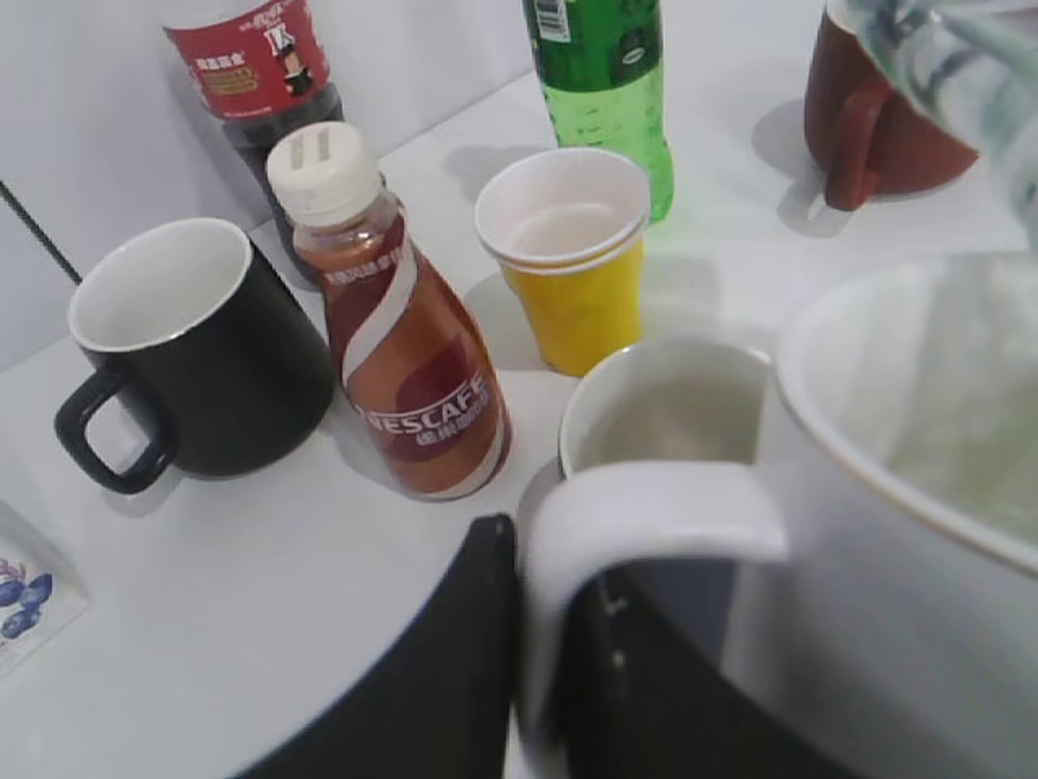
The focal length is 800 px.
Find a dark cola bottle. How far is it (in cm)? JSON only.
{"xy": [252, 67], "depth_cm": 34.3}
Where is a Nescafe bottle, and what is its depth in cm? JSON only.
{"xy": [398, 325], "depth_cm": 27.2}
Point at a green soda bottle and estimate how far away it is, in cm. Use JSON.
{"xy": [600, 73], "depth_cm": 35.0}
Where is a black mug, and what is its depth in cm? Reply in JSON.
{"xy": [180, 348], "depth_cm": 31.6}
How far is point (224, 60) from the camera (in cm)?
33.9
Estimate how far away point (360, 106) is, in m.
0.493
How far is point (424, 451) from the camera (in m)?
0.308
